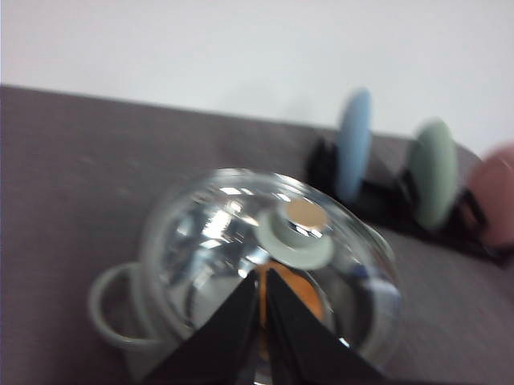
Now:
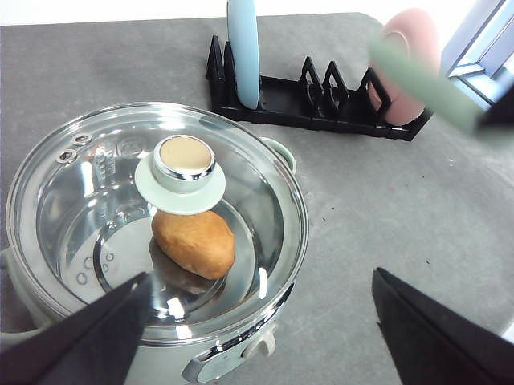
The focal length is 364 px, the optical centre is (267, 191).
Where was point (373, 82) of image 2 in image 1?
[470, 204]
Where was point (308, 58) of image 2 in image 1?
[405, 169]
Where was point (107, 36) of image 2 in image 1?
[233, 126]
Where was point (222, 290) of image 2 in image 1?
hidden
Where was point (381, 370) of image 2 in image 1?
out of view
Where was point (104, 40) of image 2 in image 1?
[230, 128]
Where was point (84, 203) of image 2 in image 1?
[198, 244]
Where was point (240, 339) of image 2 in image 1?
out of view
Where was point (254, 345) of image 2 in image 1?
out of view
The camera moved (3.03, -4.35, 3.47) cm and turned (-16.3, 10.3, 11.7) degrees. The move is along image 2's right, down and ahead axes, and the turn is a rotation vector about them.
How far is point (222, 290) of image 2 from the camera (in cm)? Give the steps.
Match in image 1: hidden, so can't triangulate
Estimated depth ≈ 39.4 cm
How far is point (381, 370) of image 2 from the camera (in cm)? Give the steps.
Match in image 1: out of view, so can't triangulate
Estimated depth ≈ 42.1 cm
